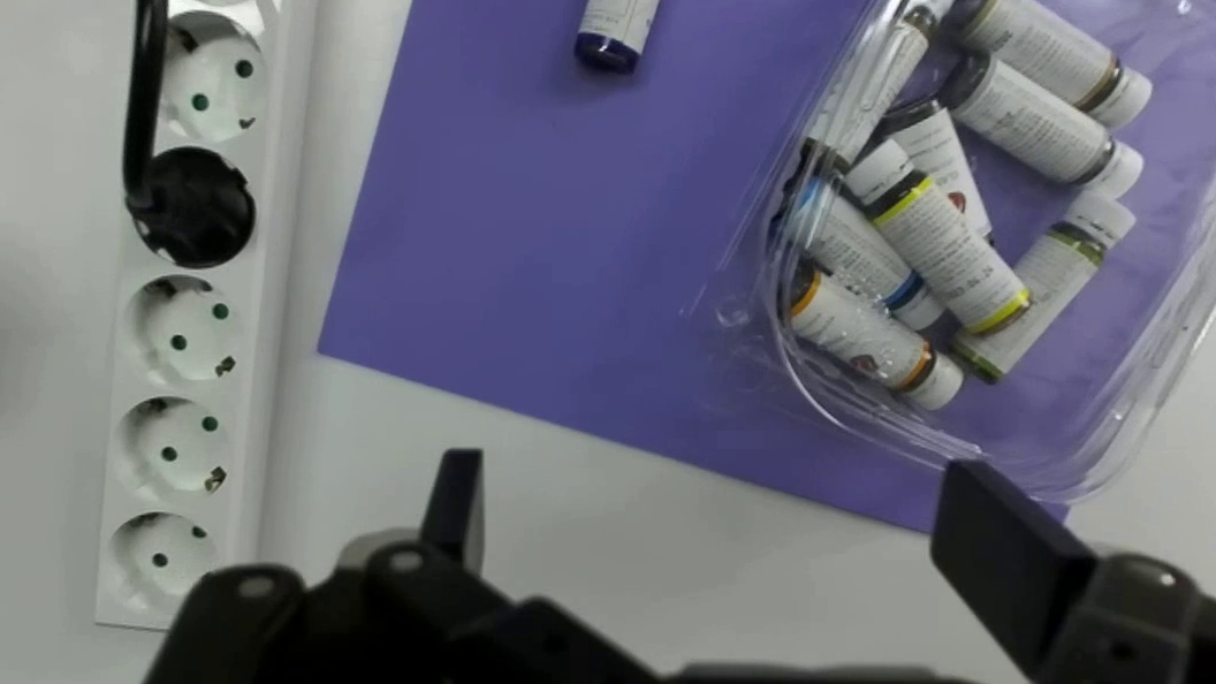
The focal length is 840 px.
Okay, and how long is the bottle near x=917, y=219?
Roughly 7.8 centimeters at its longest.
